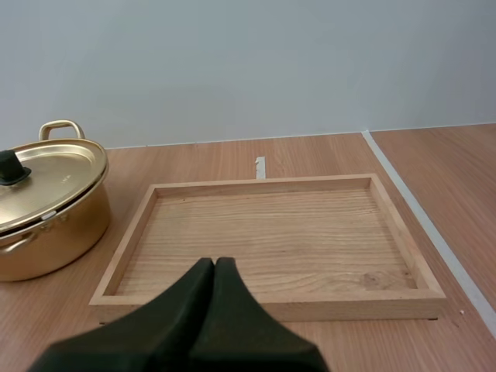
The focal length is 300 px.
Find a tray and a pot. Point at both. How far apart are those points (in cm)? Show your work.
Tray: at (271, 241), depth ≈ 28.4 cm
Pot: at (46, 210), depth ≈ 24.1 cm
Difference in the image plane ≈ 18.8 cm
Depth difference = 28.4 - 24.1 = 4.3 cm
Straight-line distance = sqrt(difference in the image plane^2 + depth difference^2) = sqrt(18.8^2 + 4.3^2) = 19.3 cm
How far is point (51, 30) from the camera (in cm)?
38.8
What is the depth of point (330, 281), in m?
0.242
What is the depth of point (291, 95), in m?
0.437
